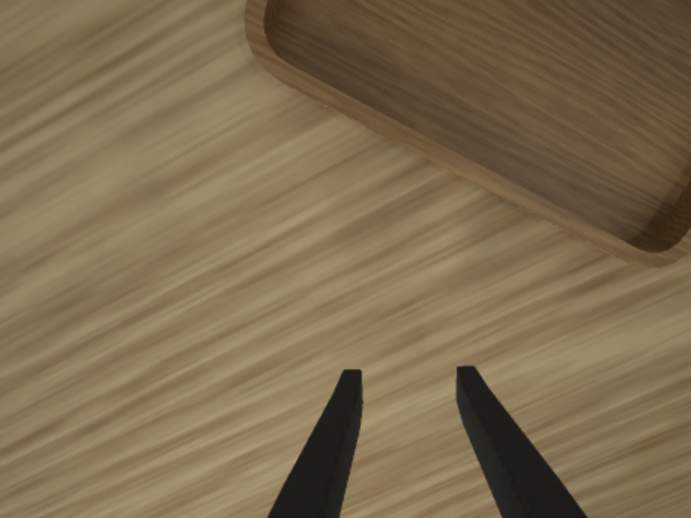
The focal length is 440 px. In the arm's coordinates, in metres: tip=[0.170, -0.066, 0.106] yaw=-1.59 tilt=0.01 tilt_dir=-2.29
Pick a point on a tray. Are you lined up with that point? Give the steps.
Tray: at (561, 56)
Where the gripper would land: (404, 341)
Gap right in the picture ~ 0.066 m
Gap up in the picture ~ 0.125 m
Picture right, in the arm's axes = (cos(yaw), sin(yaw)) = (cos(-1.59), sin(-1.59)) = (-0.019, -1.000)
Picture up, in the arm's axes = (-sin(yaw), cos(yaw)) = (1.000, -0.019)
Move = gap right * picture right + gap up * picture up = 0.066 * (-0.019, -1.000) + 0.125 * (1.000, -0.019) = (0.124, -0.068) m
Target = tip + move = (0.170, -0.066) + (0.124, -0.068) = (0.294, -0.134) m
Length of the move = sqrt(0.124**2 + (-0.068)**2) = 0.141 m
Lined up (within 0.02 m)? 0.141 >= 0.02, so no
